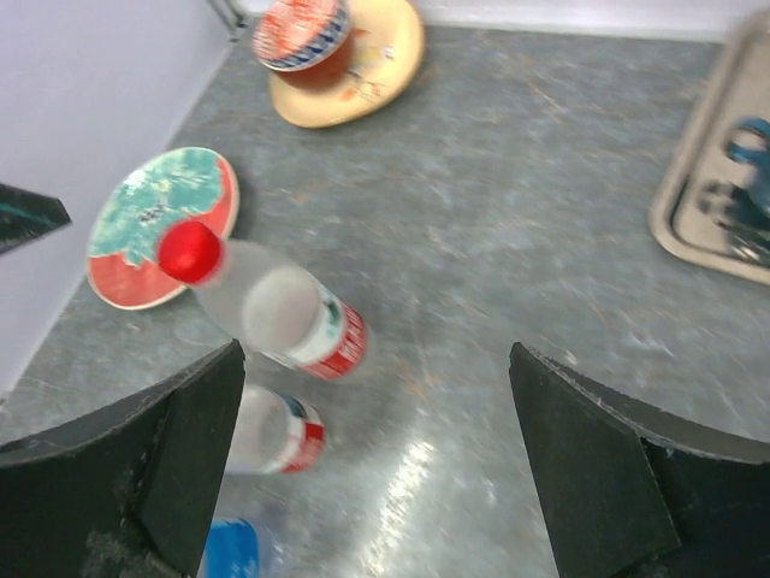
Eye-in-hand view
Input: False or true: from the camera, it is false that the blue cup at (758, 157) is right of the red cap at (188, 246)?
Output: false
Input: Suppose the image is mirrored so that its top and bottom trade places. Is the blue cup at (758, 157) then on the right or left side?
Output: right
